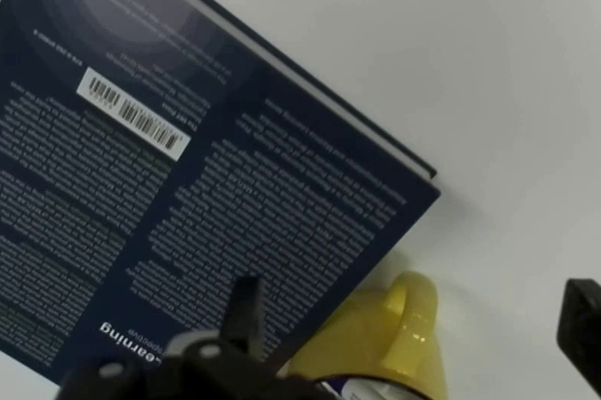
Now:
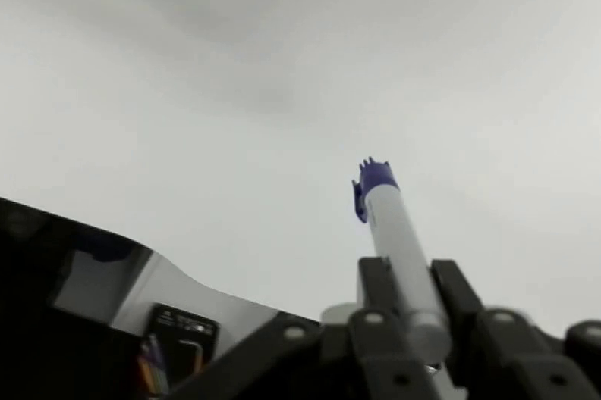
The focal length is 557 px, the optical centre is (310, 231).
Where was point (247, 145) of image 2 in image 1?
out of view
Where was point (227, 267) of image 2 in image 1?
out of view
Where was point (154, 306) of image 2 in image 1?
out of view
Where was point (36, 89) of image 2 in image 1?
out of view
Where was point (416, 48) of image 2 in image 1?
out of view
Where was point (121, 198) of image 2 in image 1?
out of view
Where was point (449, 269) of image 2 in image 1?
on the gripper
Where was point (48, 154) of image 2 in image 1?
out of view
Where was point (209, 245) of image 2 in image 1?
out of view
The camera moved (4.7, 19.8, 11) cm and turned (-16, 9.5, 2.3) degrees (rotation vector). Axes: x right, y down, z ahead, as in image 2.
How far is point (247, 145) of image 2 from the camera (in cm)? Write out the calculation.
Match in image 1: out of view, so can't triangulate
Depth by eye ≈ 39.3 cm
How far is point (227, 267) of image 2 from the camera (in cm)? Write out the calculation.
Match in image 1: out of view, so can't triangulate
Depth by eye ≈ 47.2 cm
